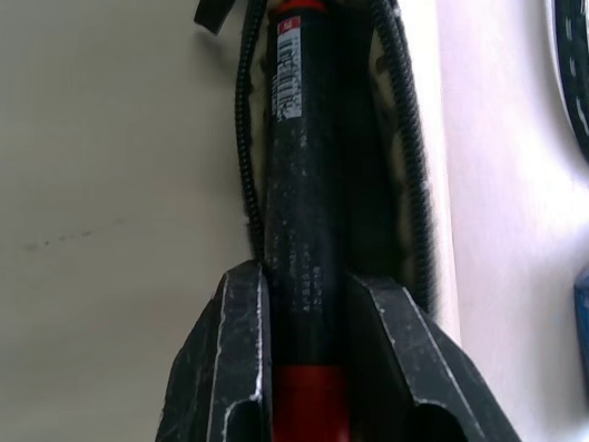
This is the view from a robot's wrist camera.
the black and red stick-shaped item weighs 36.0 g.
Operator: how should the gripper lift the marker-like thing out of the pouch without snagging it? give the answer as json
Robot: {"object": "marker-like thing", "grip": "gentle but firm, around the barrel", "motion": "lift slowly, keeping clear of the pouch edges"}
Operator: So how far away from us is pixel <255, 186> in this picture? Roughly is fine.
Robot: 13 centimeters
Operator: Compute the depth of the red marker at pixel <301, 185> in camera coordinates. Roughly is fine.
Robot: 10 centimeters
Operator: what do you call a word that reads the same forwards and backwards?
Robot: a palindrome
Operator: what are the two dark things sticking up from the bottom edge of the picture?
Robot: they're the fingers of the gripper.
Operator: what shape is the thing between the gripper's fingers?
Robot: a long, thin cylinder
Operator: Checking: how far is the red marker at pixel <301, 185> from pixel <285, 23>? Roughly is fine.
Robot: 5 centimeters
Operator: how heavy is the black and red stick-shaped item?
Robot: it weighs 36.0 g.
